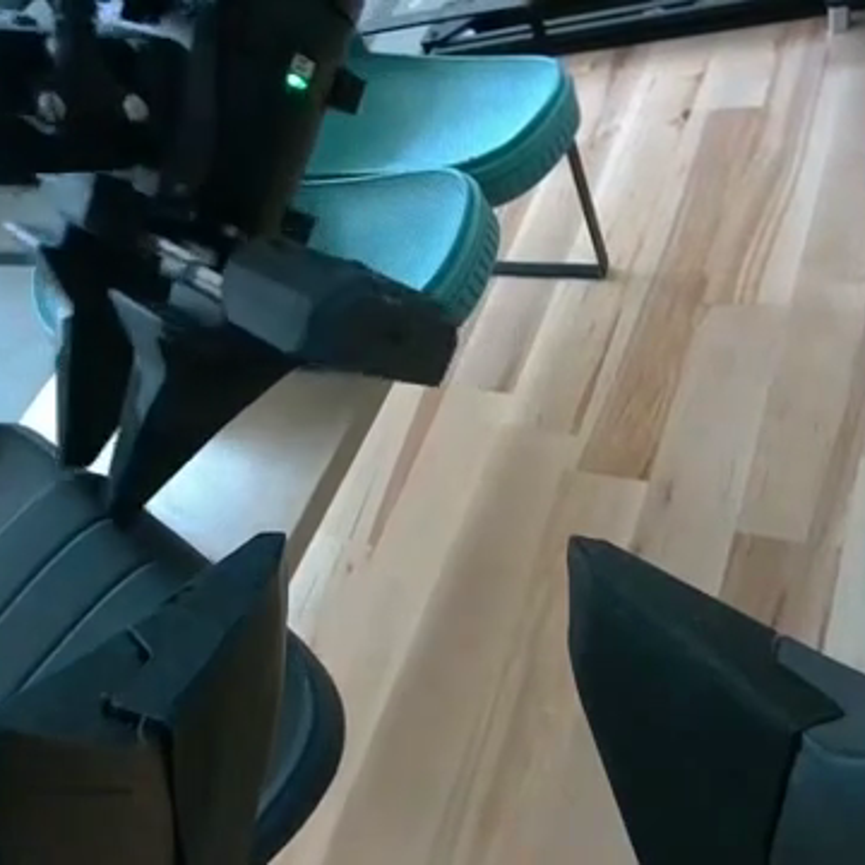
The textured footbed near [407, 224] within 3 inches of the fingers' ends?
no
